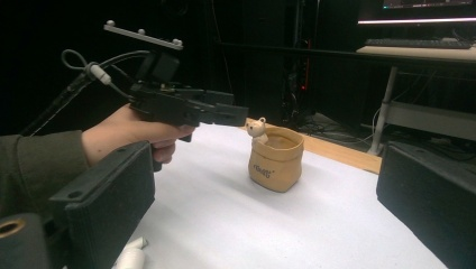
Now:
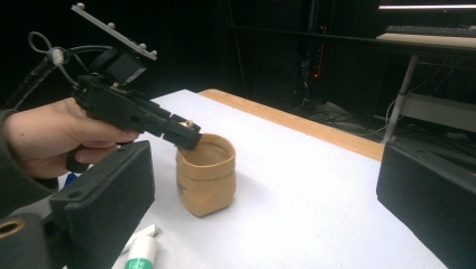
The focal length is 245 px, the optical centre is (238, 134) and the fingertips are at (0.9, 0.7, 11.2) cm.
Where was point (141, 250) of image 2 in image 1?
[128, 261]
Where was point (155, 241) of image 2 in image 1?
[143, 253]
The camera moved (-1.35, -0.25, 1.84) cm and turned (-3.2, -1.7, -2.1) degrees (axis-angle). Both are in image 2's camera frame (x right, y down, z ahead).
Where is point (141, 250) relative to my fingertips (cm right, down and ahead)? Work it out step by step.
Match in image 1: (128, 261)
Lens distortion: small
With the camera's turn undone = (128, 261) rotated by (3.2, 1.7, 2.1) degrees = (135, 239)
Shift in y = 239 - 250 = -11 px
Pixels from centre = 239 - 134 = 105 px
Depth = (focal length * move down - pixels from centre * move ahead) / shift = (245 * (-0.25) - 105 * 1.84) / (-11) = (-61.25 - 193.2) / (-11) = -254.45 / (-11) = 23.1 cm
Right of the camera ~ -9.2 cm
Down from the camera ~ 11.1 cm
From the fingertips = (right, down, depth) - fingertips = (-9.2, 11.1, 23.1) - (0.9, 0.7, 11.2) = (-10.1, 10.4, 11.9) cm
Would the fingertips close on that exact spot? no
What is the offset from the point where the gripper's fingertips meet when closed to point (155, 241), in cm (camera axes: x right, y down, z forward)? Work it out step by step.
Match in image 1: (143, 253)
Lens distortion: small
With the camera's turn undone = (143, 253) rotated by (3.2, 1.7, 2.1) degrees = (150, 232)
Shift in y = 232 - 241 = -9 px, too small to triangulate
Depth by eye ~ 25.6 cm
Right of the camera = (x - centre x) * depth / focal length = (155 - 238) * 25.6 / 245 = -8.7 cm
Down from the camera = (y - centre y) * depth / focal length = (241 - 134) * 25.6 / 245 = 11.2 cm
From the fingertips = (right, down, depth) - fingertips = (-8.7, 11.2, 25.6) - (0.9, 0.7, 11.2) = (-9.6, 10.5, 14.4) cm
Would the fingertips close on that exact spot? no
